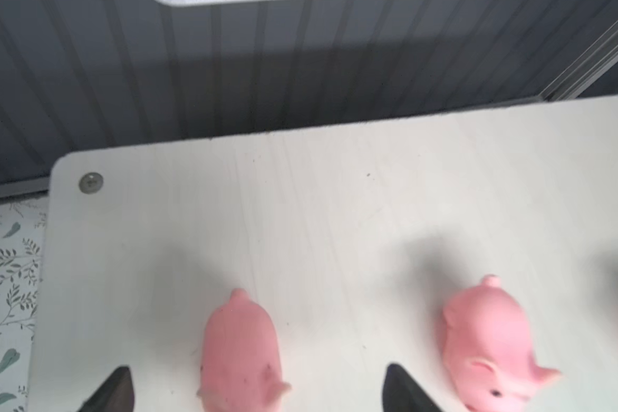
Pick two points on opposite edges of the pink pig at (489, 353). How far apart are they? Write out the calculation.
Actual span ~ 3.5 cm
Edge pixels: (450, 377), (529, 330)
Span in the image = sqrt((529 - 450)**2 + (377 - 330)**2) = 92 px
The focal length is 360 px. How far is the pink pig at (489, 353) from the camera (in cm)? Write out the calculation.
Distance = focal length * actual span / span in the image = 360 * 3.5 / 92 = 13.7 cm
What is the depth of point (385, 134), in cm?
21.4
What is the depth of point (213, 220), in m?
0.180
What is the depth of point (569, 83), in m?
0.710
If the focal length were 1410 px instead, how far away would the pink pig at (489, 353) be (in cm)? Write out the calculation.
Distance = focal length * actual span / span in the image = 1410 * 3.5 / 92 = 53.6 cm
